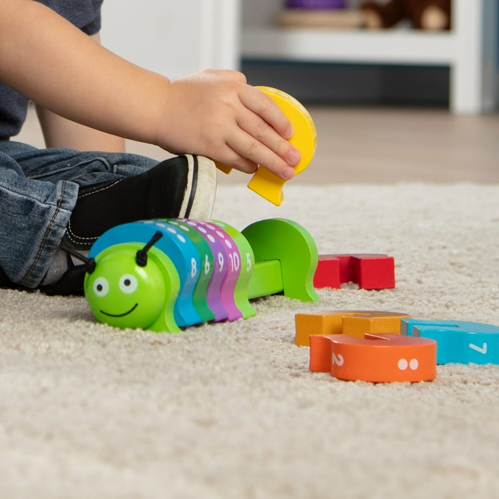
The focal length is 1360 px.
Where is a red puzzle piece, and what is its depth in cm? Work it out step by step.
Position in the image: (355, 271)
Opposite edges: (315, 271), (394, 271)
Size in pixels = 394 - 315 = 79 px
True size ~ 5.9 cm
Distance from the camera = focal length * true size / size in pixels = 1360 * 5.9 / 79 = 101.6 cm
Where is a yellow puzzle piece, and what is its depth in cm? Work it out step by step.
Position in the image: (298, 140)
Opposite edges: (267, 198), (299, 103)
Size in pixels = sqrt((299 - 267)**2 + (198 - 103)**2) = 100 px
True size ~ 7.1 cm
Distance from the camera = focal length * true size / size in pixels = 1360 * 7.1 / 100 = 96.6 cm
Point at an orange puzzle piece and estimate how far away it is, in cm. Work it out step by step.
Position in the image: (375, 357)
Opposite edges: (310, 354), (436, 360)
Size in pixels = sqrt((436 - 310)**2 + (360 - 354)**2) = 126 px
True size ~ 7.0 cm
Distance from the camera = focal length * true size / size in pixels = 1360 * 7.0 / 126 = 75.6 cm
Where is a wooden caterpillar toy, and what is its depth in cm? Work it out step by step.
Position in the image: (195, 271)
Opposite edges: (84, 284), (316, 257)
Size in pixels = sqrt((316 - 84)**2 + (284 - 257)**2) = 234 px
True size ~ 14.8 cm
Distance from the camera = focal length * true size / size in pixels = 1360 * 14.8 / 234 = 86.0 cm
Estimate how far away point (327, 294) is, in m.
0.995
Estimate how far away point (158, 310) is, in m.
0.833
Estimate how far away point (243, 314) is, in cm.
89.6
